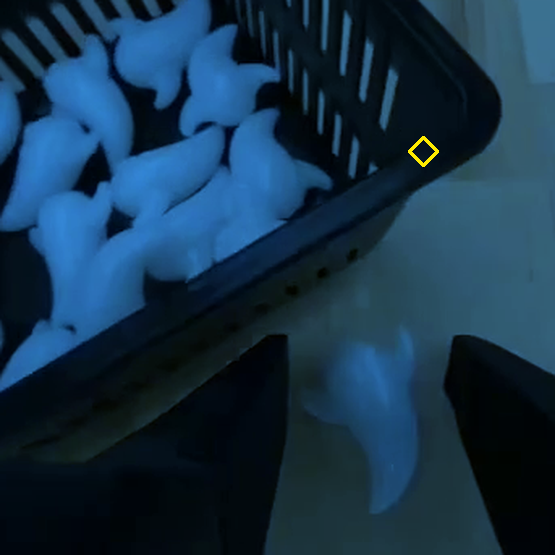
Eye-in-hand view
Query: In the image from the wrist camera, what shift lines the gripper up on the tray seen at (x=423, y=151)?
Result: 0.003 m to the right, 0.046 m up
